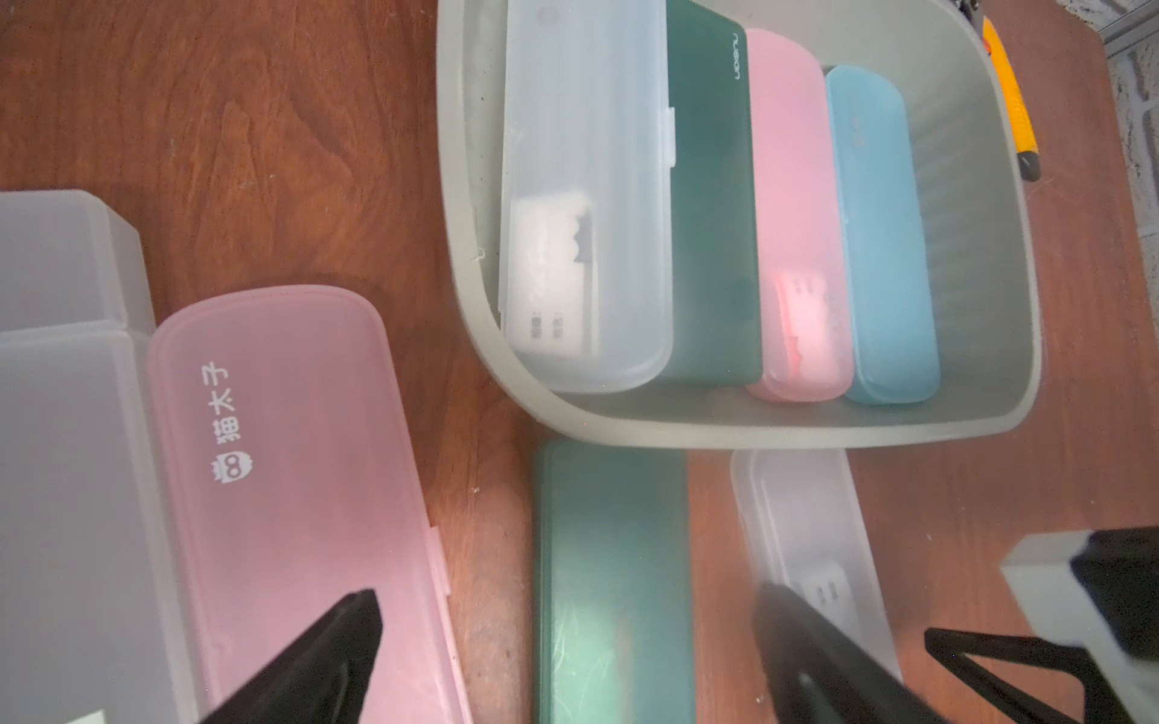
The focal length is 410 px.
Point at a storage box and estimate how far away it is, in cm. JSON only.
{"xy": [911, 41], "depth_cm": 27.1}
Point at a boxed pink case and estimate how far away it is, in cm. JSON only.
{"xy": [295, 496], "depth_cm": 14.2}
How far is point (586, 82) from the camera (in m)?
0.190
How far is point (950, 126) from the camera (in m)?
0.287
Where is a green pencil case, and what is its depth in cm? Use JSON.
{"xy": [613, 574], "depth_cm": 17.5}
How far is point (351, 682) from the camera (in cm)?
8.2
